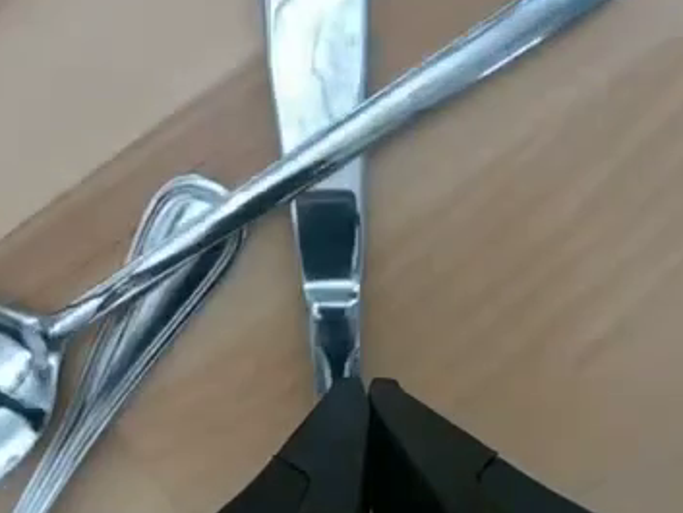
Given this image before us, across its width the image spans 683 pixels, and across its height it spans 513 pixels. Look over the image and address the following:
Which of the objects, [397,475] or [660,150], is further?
[660,150]

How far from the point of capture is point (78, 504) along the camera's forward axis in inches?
5.30

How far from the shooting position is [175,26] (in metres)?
0.13

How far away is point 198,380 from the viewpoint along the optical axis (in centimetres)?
13.6

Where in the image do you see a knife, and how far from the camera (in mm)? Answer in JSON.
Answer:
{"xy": [322, 60], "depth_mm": 131}

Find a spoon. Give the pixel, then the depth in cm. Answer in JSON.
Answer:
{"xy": [66, 312], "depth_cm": 13.1}

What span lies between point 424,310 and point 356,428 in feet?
0.20

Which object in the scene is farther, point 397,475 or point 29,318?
point 29,318

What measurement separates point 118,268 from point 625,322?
0.369ft

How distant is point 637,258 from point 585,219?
0.01 metres

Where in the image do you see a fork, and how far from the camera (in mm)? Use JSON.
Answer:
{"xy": [134, 341], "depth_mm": 131}

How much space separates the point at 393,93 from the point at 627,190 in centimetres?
5.6

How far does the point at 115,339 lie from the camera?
5.14 inches

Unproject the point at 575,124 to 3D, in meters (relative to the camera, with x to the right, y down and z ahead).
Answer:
(0.050, -0.028, 0.140)

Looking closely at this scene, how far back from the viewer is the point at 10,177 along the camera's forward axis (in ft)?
0.43

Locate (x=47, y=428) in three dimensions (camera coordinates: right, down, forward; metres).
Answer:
(-0.062, 0.036, 0.127)

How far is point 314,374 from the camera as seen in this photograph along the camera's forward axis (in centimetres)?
13.7

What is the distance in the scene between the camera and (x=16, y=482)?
0.423ft

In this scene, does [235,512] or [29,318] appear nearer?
[235,512]

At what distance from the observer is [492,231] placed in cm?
14.0
